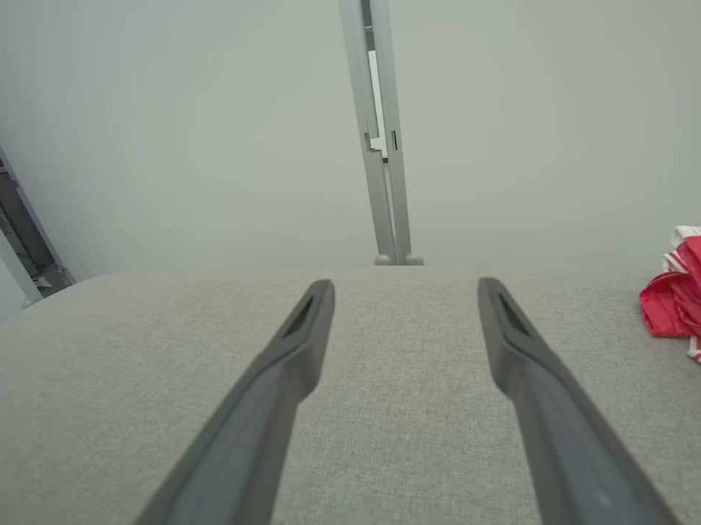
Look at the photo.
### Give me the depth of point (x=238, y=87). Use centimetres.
~74.3 centimetres

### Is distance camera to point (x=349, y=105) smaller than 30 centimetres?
no

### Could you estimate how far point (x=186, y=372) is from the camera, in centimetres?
~33.9 centimetres

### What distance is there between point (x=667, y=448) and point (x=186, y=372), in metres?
~0.366 metres

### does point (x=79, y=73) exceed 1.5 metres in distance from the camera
no

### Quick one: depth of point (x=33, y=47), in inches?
~33.3 inches

